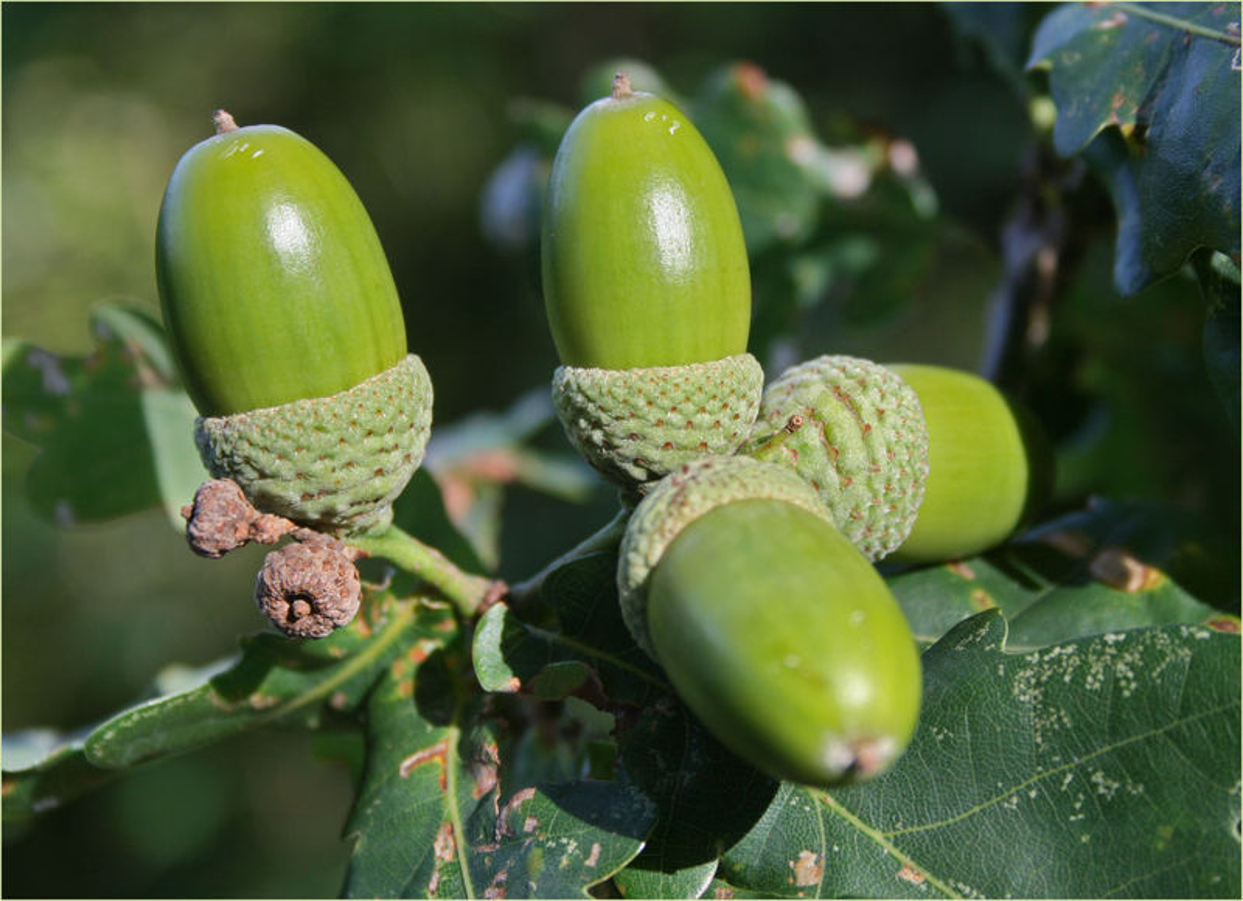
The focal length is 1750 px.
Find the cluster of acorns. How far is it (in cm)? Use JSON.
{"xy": [625, 406], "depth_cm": 12.7}
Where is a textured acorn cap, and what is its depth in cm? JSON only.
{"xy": [328, 451], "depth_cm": 12.4}
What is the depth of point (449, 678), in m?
0.14
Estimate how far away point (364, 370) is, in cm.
12.6
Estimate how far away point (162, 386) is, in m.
0.18
